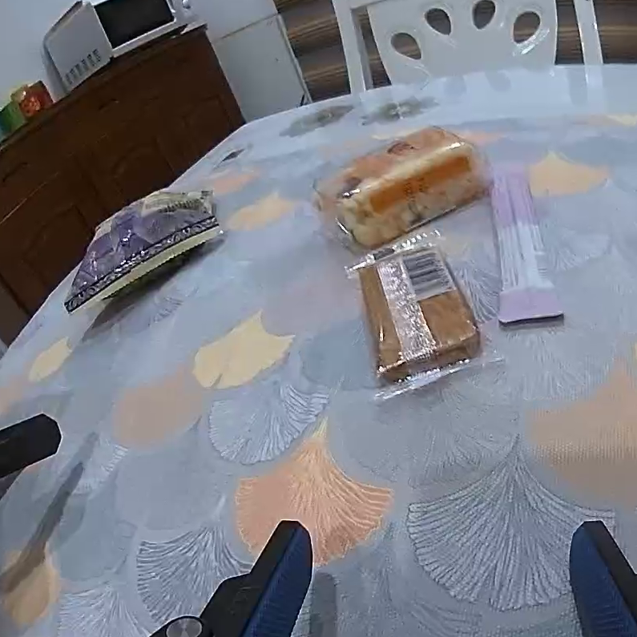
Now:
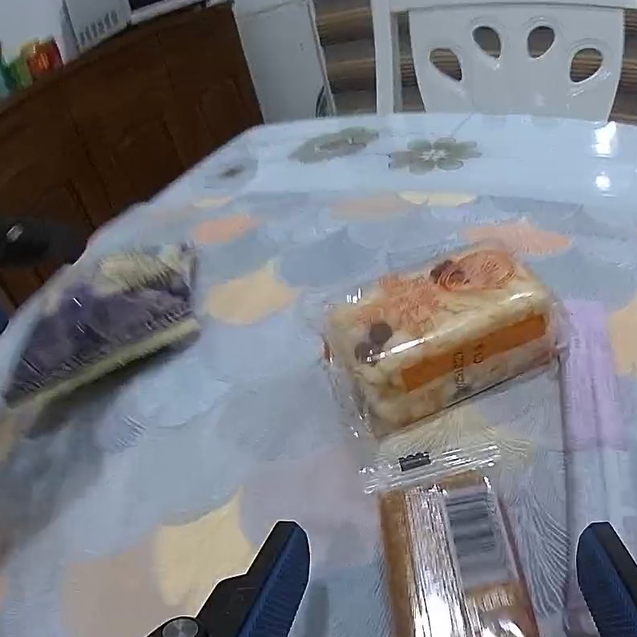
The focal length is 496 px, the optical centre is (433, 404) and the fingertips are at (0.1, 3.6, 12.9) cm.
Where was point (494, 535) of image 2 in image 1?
[439, 271]
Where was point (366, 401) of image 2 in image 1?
[348, 225]
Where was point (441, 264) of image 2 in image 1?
[394, 144]
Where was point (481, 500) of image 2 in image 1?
[429, 256]
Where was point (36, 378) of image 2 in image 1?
[93, 283]
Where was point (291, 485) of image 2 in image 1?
[297, 295]
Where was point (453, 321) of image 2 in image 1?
[402, 166]
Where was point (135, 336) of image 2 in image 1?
[174, 240]
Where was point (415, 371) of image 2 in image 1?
[379, 198]
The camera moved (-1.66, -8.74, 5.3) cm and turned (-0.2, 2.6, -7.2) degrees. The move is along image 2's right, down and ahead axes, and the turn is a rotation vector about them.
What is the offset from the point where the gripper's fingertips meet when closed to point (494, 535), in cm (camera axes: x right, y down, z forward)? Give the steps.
Match in image 1: (439, 271)
Lens distortion: small
Without the rotation = (439, 271) rotated by (0.2, -2.6, 7.2) degrees = (433, 270)
Shift in y = 270 - 535 = -265 px
Pixels from centre = 270 - 404 = -134 px
Depth = (focal length × move down - pixels from centre × move ahead) / shift = (496 × (-8.74) - (-134) × 5.3) / (-265) = (-4335.04 - (-710.2)) / (-265) = -3624.84 / (-265) = 13.7 cm
Right of the camera = (x - centre x) × depth / focal length = (494 - 433) × 13.7 / 496 = 1.7 cm
Down from the camera = (y - centre y) × depth / focal length = (535 - 404) × 13.7 / 496 = 3.6 cm
From the fingertips = (right, down, depth) - fingertips = (1.7, 3.6, 13.7) - (0.1, 3.6, 12.9) = (1.6, 0.0, 0.8) cm
Between the fingers? maybe
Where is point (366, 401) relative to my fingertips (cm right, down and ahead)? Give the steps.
Match in image 1: (348, 225)
Lens distortion: small
Without the rotation = (348, 225) rotated by (0.2, -2.6, 7.2) degrees = (348, 211)
Shift in y = 211 - 401 = -190 px
Pixels from centre = 211 - 404 = -193 px
Depth = (focal length × move down - pixels from centre × move ahead) / shift = (496 × (-8.74) - (-193) × 5.3) / (-190) = (-4335.04 - (-1022.9)) / (-190) = -3312.14 / (-190) = 17.4 cm
Right of the camera = (x - centre x) × depth / focal length = (366 - 433) × 17.4 / 496 = -2.4 cm
Down from the camera = (y - centre y) × depth / focal length = (401 - 404) × 17.4 / 496 = -0.1 cm
From the fingertips = (right, down, depth) - fingertips = (-2.4, -0.1, 17.4) - (0.1, 3.6, 12.9) = (-2.5, -3.7, 4.5) cm
Between the fingers? no
